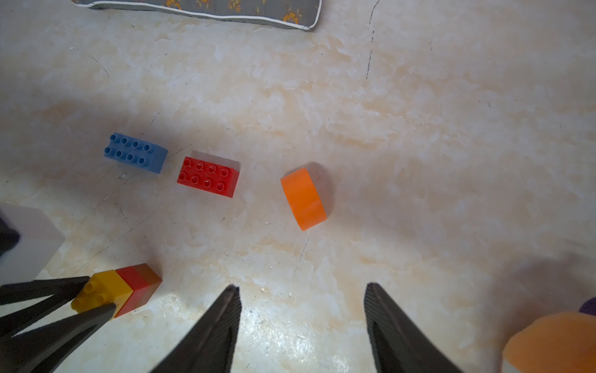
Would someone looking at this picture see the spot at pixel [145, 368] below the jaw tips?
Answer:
yes
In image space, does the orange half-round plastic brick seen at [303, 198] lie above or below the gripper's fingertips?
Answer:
above
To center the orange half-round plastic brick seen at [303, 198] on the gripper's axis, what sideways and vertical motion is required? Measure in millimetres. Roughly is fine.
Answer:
2 mm to the right, 25 mm down
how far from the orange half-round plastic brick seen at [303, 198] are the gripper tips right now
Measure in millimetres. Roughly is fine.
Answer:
132 mm
